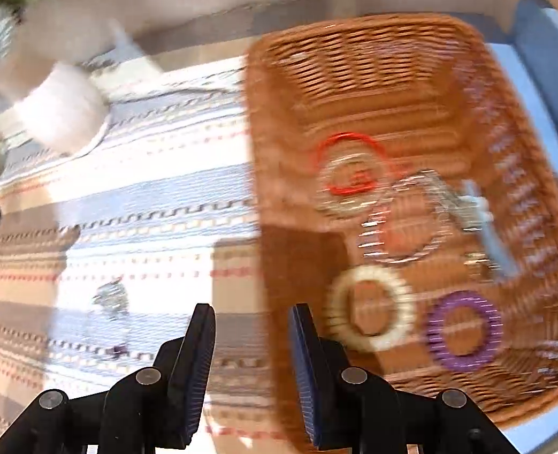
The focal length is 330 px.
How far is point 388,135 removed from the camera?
24.3 cm

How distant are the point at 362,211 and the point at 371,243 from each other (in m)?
0.023

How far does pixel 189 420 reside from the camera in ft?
0.224

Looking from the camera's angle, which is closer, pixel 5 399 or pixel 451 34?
pixel 451 34

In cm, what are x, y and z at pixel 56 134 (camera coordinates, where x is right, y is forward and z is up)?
(-23.3, 28.3, 9.9)

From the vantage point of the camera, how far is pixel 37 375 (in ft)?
0.858

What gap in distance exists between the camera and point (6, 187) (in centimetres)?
37.8

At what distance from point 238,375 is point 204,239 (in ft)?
0.367

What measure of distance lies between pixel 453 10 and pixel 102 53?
44.1 cm

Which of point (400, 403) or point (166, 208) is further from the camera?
point (166, 208)

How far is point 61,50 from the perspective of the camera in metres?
0.326

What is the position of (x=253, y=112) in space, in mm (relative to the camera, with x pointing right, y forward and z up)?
(-16, 208, 75)

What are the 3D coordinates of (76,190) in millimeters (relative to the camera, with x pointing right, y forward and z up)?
(-230, 326, 42)

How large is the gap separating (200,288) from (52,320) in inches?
7.21

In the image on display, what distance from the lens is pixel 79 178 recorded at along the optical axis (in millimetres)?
330

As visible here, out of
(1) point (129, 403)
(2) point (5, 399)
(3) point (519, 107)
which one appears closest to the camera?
(1) point (129, 403)

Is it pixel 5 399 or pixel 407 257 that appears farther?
pixel 5 399

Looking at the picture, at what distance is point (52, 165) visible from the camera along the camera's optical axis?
0.354 m

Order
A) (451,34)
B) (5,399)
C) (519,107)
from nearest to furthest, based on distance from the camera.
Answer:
(519,107) < (451,34) < (5,399)

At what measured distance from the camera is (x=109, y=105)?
351mm

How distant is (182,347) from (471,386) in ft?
0.567

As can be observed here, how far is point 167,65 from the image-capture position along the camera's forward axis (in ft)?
1.079

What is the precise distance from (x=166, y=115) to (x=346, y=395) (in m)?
0.326
